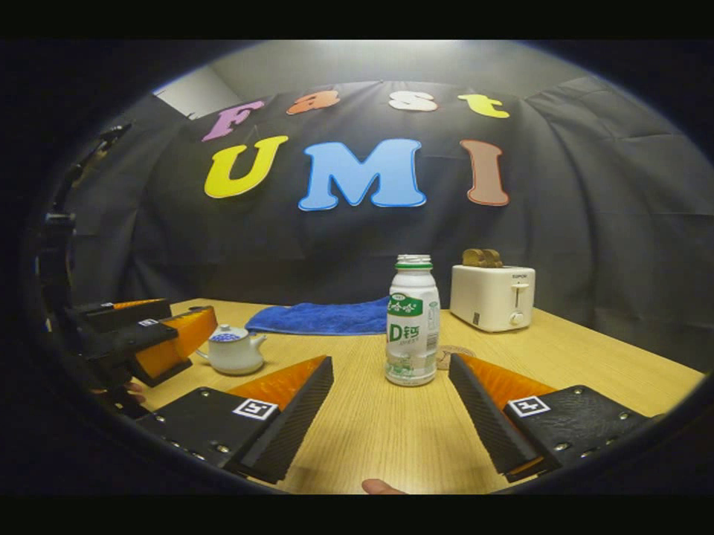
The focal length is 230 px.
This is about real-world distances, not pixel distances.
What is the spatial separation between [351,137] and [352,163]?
0.12m

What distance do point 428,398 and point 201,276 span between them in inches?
33.33

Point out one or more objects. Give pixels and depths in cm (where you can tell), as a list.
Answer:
- water bottle (412, 325)
- toaster (492, 296): 39.3 cm
- wooden table (589, 357)

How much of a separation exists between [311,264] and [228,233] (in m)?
0.34

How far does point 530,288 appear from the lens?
371 millimetres

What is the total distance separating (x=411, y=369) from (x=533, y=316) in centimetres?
50.1

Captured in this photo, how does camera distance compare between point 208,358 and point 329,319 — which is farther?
point 329,319

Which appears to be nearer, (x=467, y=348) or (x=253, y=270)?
(x=467, y=348)

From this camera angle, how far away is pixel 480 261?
494mm

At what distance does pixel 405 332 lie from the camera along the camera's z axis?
9.33 inches

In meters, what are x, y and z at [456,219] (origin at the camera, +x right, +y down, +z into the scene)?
(0.288, -0.166, 0.605)

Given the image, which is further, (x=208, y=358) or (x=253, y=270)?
(x=253, y=270)

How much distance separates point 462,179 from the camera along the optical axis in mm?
586

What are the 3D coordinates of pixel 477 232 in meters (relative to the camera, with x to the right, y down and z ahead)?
(0.357, -0.126, 0.601)

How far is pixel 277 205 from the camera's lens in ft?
2.12

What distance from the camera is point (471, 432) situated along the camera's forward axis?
13.2cm

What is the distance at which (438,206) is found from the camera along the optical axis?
0.61 m

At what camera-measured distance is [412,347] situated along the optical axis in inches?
9.35
